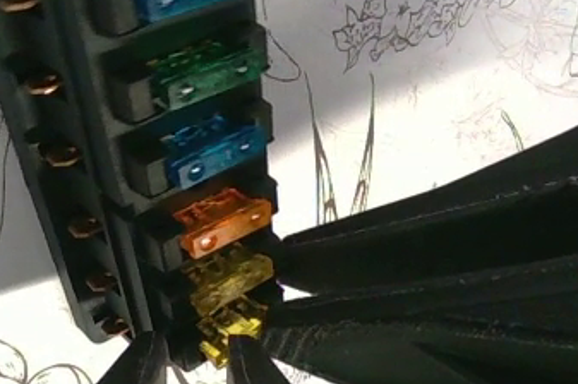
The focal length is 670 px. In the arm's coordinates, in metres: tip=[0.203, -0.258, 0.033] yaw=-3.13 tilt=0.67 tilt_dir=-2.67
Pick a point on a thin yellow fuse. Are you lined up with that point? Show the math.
Thin yellow fuse: at (230, 271)
Where the gripper would land if lowered straight down: (175, 345)
Gap right in the image ≈ 0.011 m
Gap up in the image ≈ 0.018 m
Image right, in the arm's axes = (cos(yaw), sin(yaw)) = (cos(-3.13), sin(-3.13)) = (-1.000, -0.012)
Image up, in the arm's axes = (-sin(yaw), cos(yaw)) = (0.012, -1.000)
Move = gap right * image right + gap up * image up = 0.011 * (-1.000, -0.012) + 0.018 * (0.012, -1.000) = (-0.011, -0.018) m
New position = tip + move = (0.203, -0.258) + (-0.011, -0.018) = (0.192, -0.276) m
Distance to move = sqrt((-0.011)^2 + (-0.018)^2) = 0.021 m
Lined up (within 0.02 m)? 0.021 >= 0.02, so no
